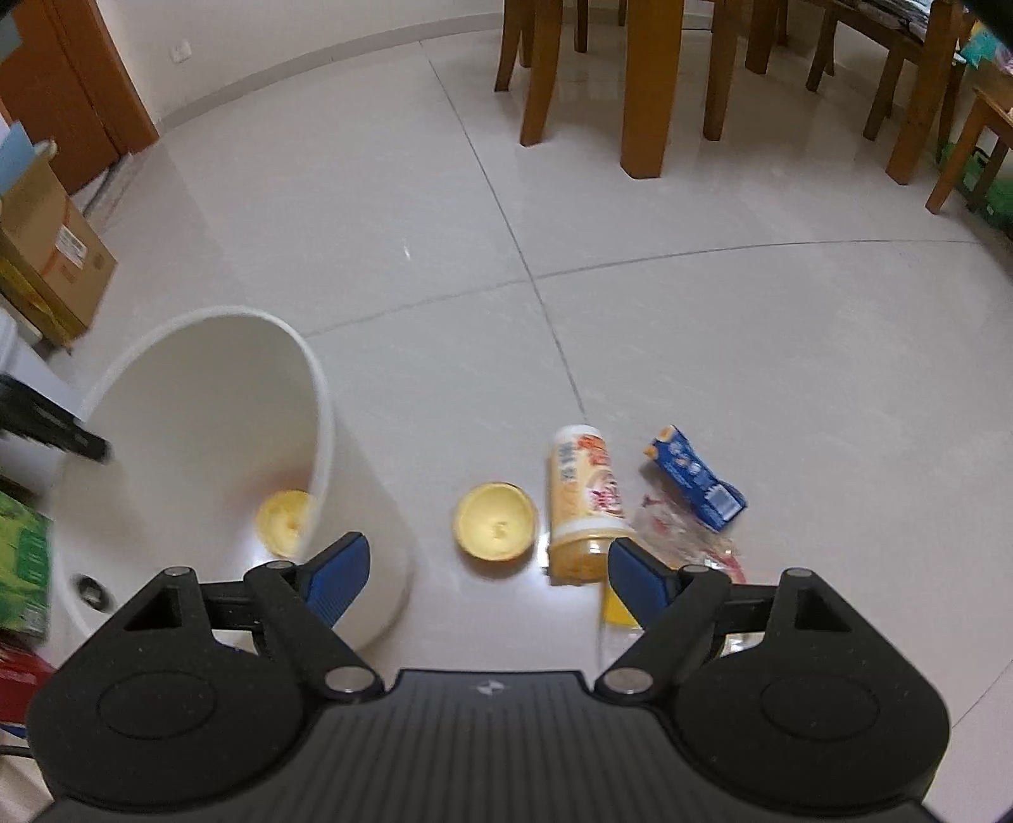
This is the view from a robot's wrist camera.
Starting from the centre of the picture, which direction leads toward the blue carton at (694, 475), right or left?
right

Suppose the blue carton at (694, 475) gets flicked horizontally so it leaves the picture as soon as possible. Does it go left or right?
right

